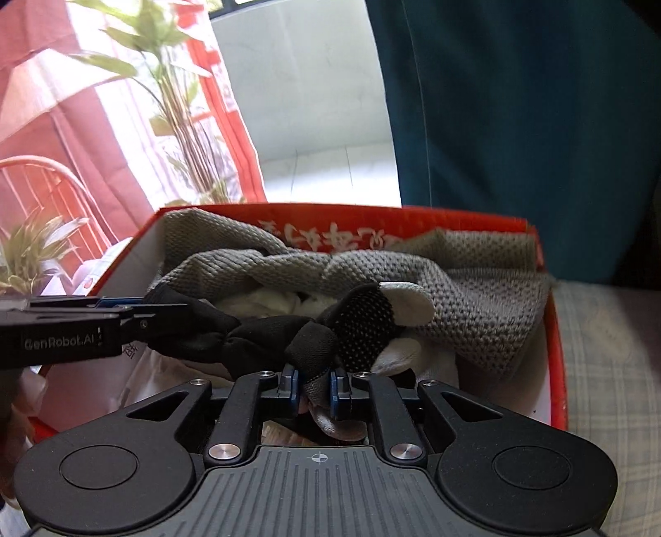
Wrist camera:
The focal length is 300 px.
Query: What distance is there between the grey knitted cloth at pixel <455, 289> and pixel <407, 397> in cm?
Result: 9.4 cm
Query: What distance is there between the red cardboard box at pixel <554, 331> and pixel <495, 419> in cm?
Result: 9.9 cm
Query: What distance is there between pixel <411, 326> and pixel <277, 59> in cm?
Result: 180.4 cm
